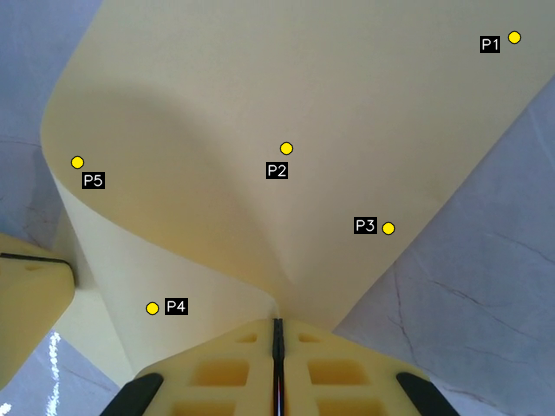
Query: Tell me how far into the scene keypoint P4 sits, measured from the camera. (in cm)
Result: 11.7 cm
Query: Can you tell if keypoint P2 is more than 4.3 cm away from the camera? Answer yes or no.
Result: yes
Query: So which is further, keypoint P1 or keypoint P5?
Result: keypoint P5
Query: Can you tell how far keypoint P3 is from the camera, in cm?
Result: 8.2 cm
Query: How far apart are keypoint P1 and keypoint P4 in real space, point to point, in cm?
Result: 12.2 cm
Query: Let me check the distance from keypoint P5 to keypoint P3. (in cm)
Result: 9.9 cm
